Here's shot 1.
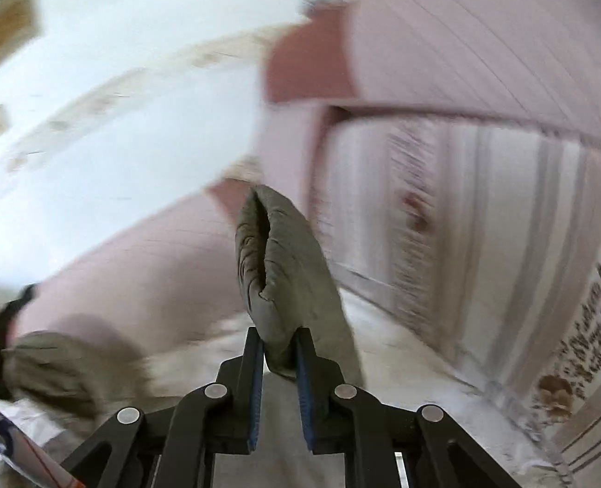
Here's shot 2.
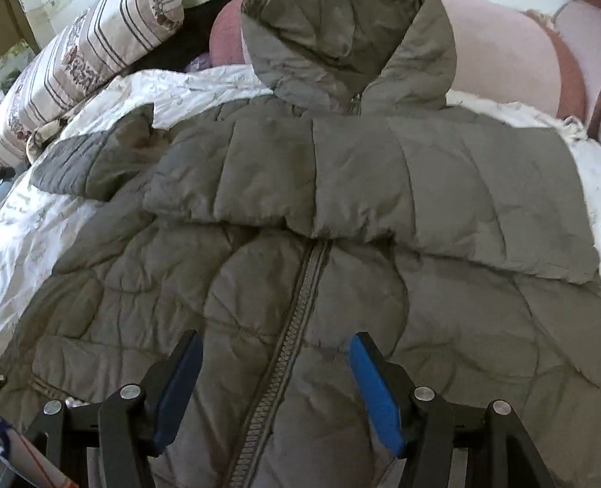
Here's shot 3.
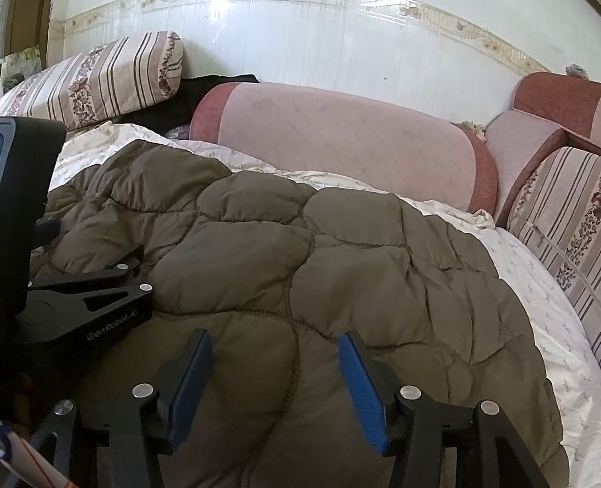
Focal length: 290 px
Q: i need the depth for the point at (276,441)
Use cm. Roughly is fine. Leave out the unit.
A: 9
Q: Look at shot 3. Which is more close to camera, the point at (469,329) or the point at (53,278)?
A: point at (53,278)
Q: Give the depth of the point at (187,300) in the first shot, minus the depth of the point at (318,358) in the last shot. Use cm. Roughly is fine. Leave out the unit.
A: 39
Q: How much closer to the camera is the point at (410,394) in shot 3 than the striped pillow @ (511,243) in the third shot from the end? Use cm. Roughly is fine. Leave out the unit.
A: 13
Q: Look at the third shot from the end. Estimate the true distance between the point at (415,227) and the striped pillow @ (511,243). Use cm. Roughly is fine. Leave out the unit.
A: 14
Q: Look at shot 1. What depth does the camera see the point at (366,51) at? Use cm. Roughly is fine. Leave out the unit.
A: 32
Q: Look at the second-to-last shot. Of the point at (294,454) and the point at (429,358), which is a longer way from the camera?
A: point at (429,358)
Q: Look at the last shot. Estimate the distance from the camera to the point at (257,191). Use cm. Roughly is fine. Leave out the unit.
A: 24
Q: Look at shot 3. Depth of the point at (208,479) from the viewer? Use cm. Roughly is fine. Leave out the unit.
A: 8
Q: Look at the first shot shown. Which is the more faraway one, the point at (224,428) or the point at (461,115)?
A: point at (461,115)
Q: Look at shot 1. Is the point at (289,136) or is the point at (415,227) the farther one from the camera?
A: point at (289,136)
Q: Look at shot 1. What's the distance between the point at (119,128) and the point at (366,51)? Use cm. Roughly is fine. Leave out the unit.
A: 60
